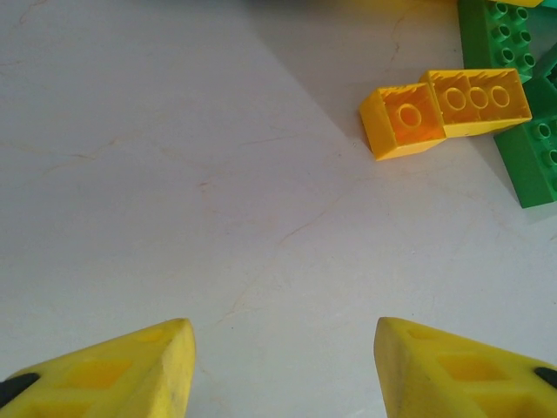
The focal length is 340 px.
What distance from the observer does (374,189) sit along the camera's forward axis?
0.18 meters

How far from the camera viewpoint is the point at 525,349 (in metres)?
0.18

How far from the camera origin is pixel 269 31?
0.18 metres

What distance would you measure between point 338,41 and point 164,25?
0.09 m

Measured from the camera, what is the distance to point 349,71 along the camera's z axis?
19.0 centimetres

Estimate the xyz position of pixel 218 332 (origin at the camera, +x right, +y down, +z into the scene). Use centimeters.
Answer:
(-2.6, 5.2, 14.4)

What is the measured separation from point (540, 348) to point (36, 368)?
9.12 inches

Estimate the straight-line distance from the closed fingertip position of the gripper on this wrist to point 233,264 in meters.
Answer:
0.06

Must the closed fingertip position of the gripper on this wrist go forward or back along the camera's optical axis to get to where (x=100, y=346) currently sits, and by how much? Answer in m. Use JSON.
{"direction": "back", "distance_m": 0.019}

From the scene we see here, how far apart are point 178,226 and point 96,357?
0.265ft

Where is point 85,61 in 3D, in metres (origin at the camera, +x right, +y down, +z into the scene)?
(-0.086, -0.066, 0.151)

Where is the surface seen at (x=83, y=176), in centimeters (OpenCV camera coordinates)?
(-8.2, -1.3, 14.1)

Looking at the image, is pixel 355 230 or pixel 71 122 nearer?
pixel 71 122

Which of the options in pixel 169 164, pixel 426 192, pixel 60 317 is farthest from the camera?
pixel 426 192

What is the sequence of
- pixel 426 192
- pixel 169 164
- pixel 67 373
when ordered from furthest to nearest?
1. pixel 426 192
2. pixel 169 164
3. pixel 67 373

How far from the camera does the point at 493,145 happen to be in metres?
0.21

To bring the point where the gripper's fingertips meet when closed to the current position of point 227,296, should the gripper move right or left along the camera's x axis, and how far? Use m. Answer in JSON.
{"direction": "left", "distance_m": 0.024}

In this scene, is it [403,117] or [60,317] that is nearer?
[60,317]

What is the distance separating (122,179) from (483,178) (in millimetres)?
196

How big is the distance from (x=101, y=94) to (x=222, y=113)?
0.175 feet

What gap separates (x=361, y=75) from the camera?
19.1 cm

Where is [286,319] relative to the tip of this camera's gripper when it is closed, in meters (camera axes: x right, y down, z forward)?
(0.002, 0.014, 0.059)

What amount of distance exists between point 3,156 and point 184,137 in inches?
2.79

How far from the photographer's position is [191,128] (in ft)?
0.52

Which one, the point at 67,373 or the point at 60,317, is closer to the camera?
the point at 67,373

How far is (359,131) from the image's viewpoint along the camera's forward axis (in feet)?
0.60

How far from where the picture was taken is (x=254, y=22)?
17.9 cm
